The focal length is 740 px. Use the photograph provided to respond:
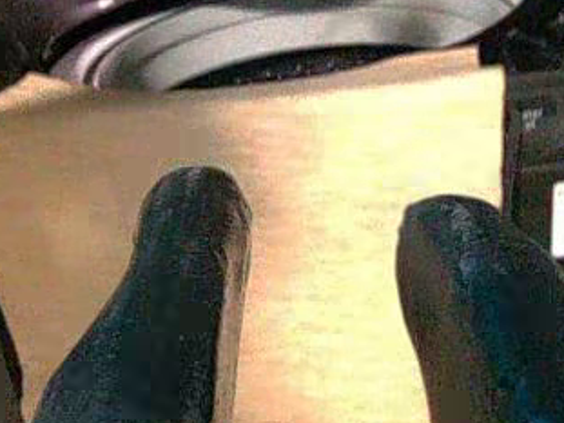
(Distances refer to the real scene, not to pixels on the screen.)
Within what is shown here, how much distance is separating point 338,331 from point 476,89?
17.6cm

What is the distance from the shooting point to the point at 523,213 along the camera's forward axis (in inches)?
16.05

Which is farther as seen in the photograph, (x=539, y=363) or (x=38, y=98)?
(x=38, y=98)

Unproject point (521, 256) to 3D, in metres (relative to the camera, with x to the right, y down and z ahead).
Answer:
(0.026, 0.005, 0.082)

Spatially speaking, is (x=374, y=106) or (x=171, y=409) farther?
(x=374, y=106)

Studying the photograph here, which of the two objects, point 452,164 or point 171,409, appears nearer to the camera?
point 171,409

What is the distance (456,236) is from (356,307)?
37.3cm

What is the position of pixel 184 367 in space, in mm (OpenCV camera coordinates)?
(-9, 14, 65)

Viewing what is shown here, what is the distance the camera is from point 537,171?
39.7 centimetres

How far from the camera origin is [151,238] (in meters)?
0.084

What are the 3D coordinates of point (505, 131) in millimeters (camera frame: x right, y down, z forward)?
(118, -43, 389)

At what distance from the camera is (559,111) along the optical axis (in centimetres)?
38.0

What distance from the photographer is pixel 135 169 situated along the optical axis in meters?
0.448

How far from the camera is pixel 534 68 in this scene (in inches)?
15.36

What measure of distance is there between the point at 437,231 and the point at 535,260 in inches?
0.56

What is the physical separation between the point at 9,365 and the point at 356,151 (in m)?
0.324

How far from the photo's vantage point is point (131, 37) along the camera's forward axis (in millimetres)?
804

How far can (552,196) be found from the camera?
40.4cm

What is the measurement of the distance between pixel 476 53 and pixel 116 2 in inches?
19.09

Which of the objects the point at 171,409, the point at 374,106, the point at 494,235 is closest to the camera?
the point at 171,409

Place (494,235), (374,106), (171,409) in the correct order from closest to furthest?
(171,409)
(494,235)
(374,106)

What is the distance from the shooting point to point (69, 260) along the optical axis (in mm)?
490

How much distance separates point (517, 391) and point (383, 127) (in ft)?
1.120
